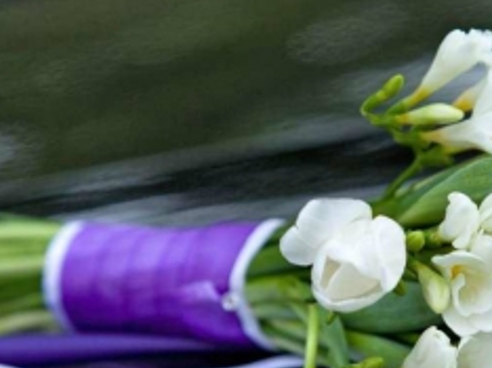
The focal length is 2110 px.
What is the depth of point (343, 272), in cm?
79.1
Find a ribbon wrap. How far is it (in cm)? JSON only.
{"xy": [156, 280], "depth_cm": 96.4}
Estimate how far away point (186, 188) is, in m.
1.05
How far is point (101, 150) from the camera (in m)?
1.05
